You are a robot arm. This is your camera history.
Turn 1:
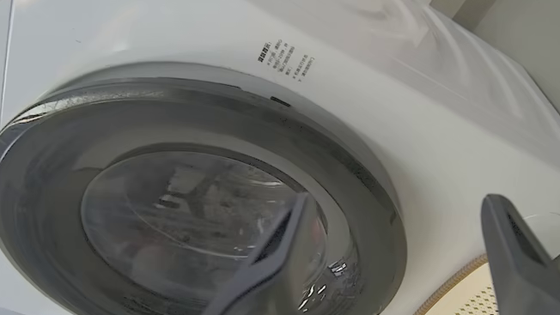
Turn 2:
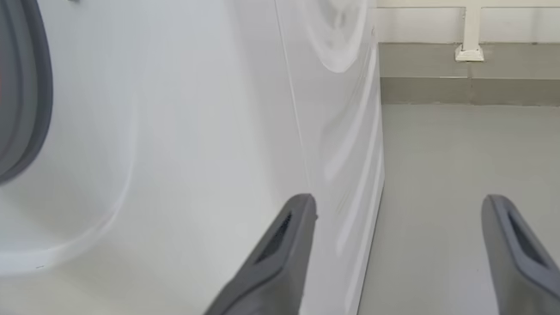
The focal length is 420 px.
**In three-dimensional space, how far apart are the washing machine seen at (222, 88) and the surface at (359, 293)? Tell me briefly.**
Somewhere around 410 millimeters.

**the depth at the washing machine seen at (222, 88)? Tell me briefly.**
Maybe 243 millimeters.

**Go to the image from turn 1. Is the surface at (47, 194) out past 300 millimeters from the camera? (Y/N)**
Y

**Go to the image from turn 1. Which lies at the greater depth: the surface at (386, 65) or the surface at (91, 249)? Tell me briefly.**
That's the surface at (91, 249).

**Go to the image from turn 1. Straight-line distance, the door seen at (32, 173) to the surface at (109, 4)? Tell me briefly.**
Just about 198 millimeters.

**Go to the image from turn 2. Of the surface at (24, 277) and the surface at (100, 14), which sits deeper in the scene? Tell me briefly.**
The surface at (24, 277) is deeper.

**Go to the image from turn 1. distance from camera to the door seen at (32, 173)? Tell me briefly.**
492 millimeters.

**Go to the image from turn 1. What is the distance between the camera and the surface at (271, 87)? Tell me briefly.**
Roughly 422 millimeters from the viewpoint.

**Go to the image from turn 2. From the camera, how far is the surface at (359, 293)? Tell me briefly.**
Somewhere near 561 millimeters.

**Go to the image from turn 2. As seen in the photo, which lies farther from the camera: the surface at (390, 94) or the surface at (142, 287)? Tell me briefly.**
Looks like the surface at (390, 94).

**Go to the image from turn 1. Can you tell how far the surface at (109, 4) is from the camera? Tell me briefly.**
Approximately 411 millimeters.

